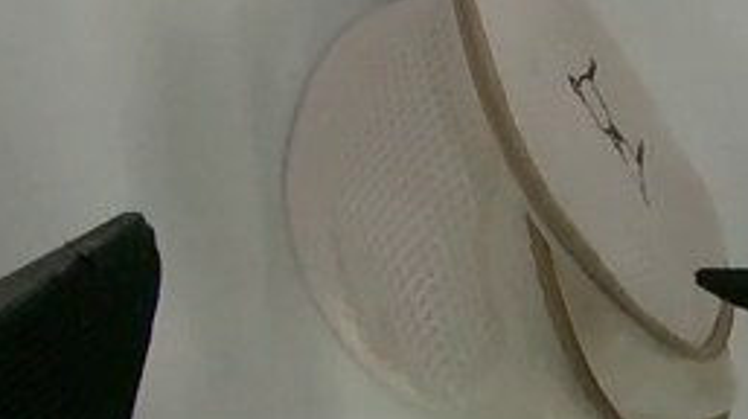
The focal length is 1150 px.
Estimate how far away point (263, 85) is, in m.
0.40
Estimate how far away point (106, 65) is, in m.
0.36
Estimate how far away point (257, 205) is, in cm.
38.6
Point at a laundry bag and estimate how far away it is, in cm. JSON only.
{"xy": [458, 216], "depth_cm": 35.7}
